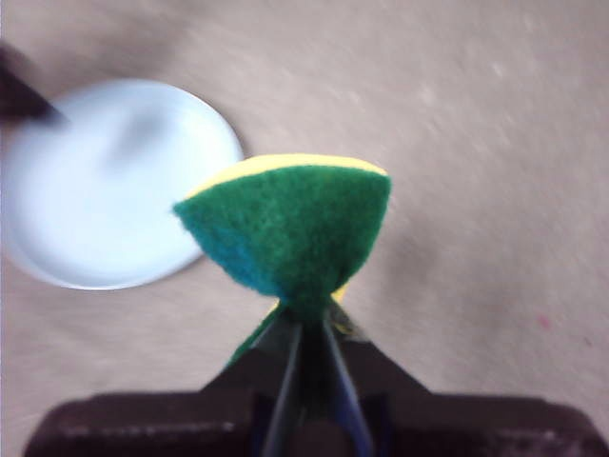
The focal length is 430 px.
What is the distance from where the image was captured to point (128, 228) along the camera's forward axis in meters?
0.37

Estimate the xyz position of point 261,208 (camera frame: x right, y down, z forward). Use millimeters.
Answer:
(-14, -5, 118)

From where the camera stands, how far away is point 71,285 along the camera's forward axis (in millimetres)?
332

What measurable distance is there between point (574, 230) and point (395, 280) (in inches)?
6.77

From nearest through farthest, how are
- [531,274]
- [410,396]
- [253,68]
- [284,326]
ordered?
[410,396] → [284,326] → [531,274] → [253,68]

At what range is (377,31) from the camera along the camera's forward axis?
47.5 cm

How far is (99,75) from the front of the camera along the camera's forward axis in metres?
0.44

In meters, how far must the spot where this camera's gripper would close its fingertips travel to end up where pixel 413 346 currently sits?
0.24

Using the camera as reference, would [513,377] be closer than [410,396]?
No

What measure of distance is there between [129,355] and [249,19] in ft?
1.20

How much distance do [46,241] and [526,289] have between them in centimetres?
40.4

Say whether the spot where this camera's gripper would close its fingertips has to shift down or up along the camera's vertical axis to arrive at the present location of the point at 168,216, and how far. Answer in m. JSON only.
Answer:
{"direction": "up", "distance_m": 0.035}

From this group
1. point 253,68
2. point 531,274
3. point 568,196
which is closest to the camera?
point 531,274

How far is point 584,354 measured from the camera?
34.8cm

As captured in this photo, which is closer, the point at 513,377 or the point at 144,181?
the point at 513,377

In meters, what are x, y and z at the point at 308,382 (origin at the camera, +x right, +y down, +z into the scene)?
(-0.001, 0.042, 0.117)

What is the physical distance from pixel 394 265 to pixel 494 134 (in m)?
0.17

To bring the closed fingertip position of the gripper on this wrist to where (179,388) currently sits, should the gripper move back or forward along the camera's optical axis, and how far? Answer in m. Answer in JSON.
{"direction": "forward", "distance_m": 0.194}

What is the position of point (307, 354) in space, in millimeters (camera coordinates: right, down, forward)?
(-1, 35, 119)

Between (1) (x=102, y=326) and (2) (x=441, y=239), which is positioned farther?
(2) (x=441, y=239)

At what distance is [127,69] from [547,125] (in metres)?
0.43

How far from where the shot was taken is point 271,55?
457mm

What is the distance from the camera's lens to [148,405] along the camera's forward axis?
56 millimetres

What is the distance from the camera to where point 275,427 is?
0.07 m

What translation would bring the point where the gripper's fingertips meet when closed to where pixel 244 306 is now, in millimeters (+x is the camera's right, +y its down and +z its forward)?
(-56, 39, 220)

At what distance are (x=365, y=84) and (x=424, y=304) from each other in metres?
0.23

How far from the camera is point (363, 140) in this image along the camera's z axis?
419mm
